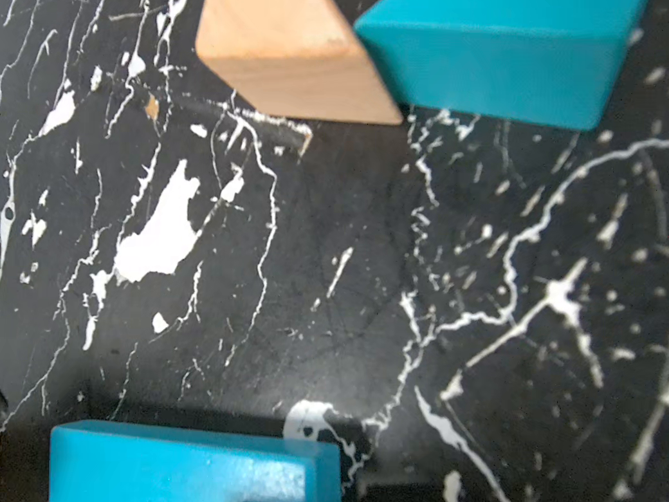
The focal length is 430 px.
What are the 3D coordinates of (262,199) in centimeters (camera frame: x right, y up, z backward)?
(-2.1, 1.3, -11.9)

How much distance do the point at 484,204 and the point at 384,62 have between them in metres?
0.03

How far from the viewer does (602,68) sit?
7.1 centimetres

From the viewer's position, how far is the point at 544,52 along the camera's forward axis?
2.83 inches

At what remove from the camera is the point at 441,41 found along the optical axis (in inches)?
3.06

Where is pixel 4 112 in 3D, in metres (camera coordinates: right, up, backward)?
(-0.144, 0.056, -0.179)

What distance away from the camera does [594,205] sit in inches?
3.49

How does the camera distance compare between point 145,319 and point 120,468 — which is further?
point 145,319

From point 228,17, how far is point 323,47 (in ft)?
0.08

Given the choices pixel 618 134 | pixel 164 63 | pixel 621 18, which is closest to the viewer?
pixel 621 18

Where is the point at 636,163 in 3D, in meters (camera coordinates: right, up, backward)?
(0.054, 0.014, -0.087)

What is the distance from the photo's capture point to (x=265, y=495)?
0.08 meters

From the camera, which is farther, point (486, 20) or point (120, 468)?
point (120, 468)

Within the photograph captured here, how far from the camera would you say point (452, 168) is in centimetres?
10.0

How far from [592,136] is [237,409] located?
0.10 meters

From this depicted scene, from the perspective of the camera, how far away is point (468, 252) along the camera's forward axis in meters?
0.10

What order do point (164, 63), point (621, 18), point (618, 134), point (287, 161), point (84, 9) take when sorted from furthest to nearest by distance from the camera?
point (84, 9), point (164, 63), point (287, 161), point (618, 134), point (621, 18)

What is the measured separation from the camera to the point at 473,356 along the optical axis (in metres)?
0.09

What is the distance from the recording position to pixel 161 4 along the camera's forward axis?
5.78 inches

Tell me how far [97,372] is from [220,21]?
0.11m

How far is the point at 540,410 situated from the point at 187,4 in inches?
5.72
